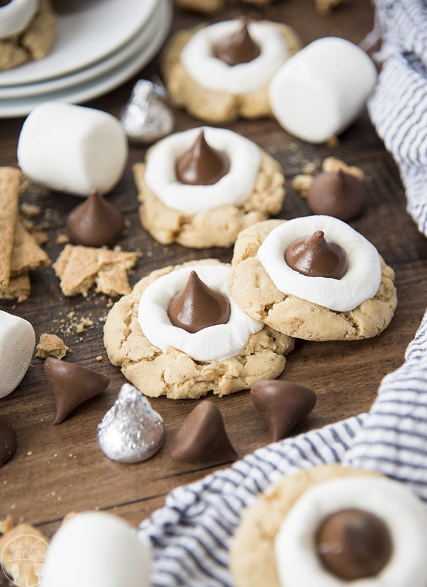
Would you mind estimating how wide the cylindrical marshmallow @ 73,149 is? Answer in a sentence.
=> A gripper closing on the cylindrical marshmallow @ 73,149 needs an opening of about 34 mm.
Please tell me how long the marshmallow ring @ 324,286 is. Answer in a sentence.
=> At full length, the marshmallow ring @ 324,286 measures close to 44 mm.
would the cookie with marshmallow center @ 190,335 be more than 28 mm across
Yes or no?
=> yes
